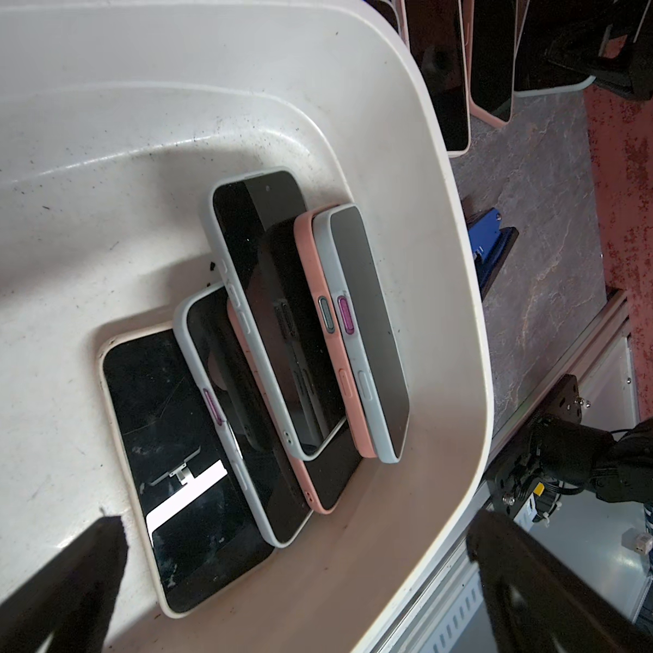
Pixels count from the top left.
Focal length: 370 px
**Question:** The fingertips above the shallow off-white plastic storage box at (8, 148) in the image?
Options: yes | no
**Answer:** no

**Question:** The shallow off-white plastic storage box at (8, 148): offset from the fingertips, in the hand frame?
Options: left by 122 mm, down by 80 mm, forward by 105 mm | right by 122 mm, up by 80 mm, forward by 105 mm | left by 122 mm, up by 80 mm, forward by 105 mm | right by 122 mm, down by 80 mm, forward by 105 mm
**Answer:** left by 122 mm, up by 80 mm, forward by 105 mm

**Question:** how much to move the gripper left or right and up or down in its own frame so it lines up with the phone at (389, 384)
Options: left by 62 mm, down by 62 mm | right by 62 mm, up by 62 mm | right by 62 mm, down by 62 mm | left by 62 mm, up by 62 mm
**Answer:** right by 62 mm, down by 62 mm

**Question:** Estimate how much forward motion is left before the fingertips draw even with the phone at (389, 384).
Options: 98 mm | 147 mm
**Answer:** 147 mm

